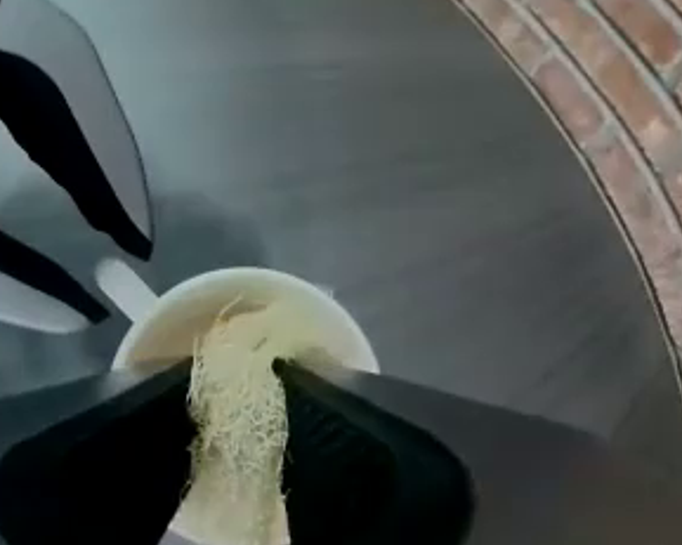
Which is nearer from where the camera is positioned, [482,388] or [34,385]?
[34,385]

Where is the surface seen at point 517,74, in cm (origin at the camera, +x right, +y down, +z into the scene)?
(24.7, -24.1, 42.5)

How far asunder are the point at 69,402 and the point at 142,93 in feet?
0.802

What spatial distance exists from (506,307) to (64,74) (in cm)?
31.4

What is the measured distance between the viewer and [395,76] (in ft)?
1.077

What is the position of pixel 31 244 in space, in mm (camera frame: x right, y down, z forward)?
(-181, -7, 163)

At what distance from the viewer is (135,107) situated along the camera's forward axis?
213 mm

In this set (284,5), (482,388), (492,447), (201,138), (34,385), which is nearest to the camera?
(492,447)

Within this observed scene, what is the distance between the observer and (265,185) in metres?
0.238

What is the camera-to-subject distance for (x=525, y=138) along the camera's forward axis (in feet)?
1.232

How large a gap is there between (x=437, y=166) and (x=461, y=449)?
10.91 inches

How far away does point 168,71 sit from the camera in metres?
0.232

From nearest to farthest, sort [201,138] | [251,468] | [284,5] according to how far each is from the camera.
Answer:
[251,468] < [201,138] < [284,5]

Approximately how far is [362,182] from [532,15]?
35.7cm

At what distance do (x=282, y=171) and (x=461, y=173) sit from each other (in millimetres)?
164

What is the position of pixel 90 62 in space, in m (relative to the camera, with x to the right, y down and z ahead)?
(-0.081, -0.068, 0.085)

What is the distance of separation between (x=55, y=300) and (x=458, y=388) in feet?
0.796

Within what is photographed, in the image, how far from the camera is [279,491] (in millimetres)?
101

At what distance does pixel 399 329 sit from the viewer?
0.247 metres

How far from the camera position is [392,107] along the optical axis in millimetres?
310

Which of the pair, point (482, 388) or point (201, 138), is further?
point (482, 388)

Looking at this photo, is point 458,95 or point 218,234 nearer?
point 218,234

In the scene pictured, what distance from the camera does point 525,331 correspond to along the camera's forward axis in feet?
0.955
